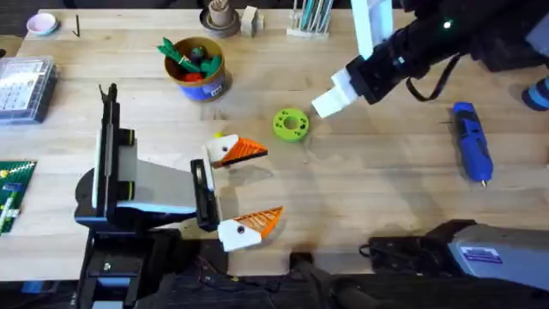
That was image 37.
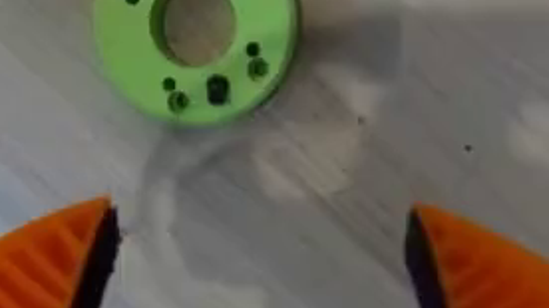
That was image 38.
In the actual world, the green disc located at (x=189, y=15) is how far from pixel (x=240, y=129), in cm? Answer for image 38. 5.7 cm
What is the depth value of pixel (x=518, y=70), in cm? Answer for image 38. 32.8 cm
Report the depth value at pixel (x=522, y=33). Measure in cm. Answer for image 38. 32.5 cm
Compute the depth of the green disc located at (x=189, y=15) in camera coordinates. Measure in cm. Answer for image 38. 33.3 cm
